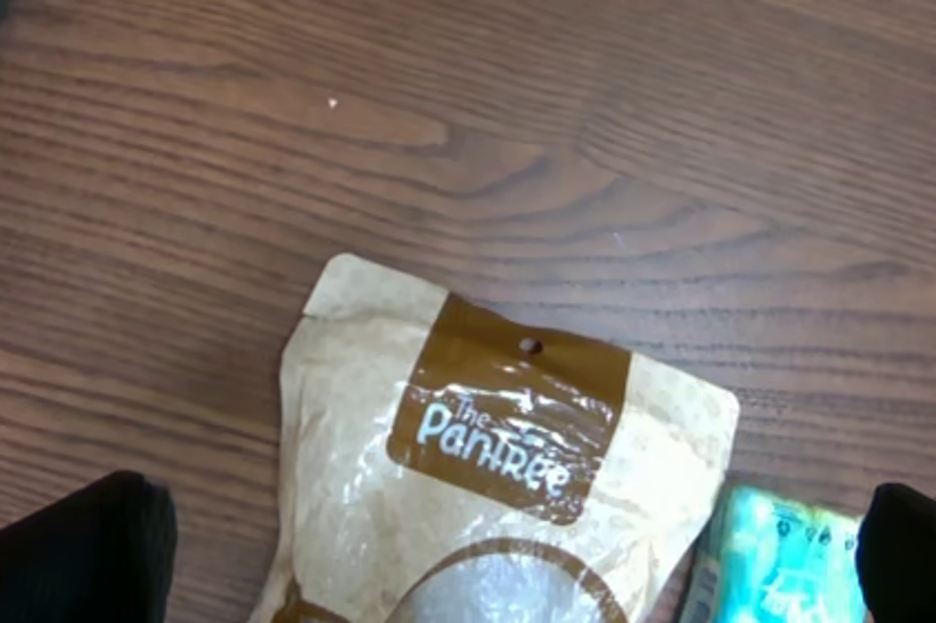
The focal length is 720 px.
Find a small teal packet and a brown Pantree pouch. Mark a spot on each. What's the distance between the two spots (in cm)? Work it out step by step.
Small teal packet: pixel (777, 606), depth ~ 22.9 cm
Brown Pantree pouch: pixel (504, 455), depth ~ 22.9 cm
Offset across the image ~ 10.0 cm
Depth offset = 22.9 - 22.9 = 0.0 cm
Straight-line distance = sqrt(offset across the image**2 + depth offset**2) = sqrt(10.0**2 + 0.0**2) = 10.0 cm
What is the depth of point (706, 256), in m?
0.274
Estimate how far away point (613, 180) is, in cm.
27.5
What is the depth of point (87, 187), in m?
0.255
